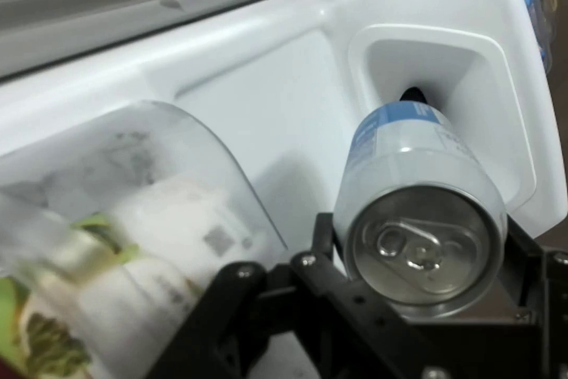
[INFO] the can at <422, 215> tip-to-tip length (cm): 9.4
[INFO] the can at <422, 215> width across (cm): 6.5
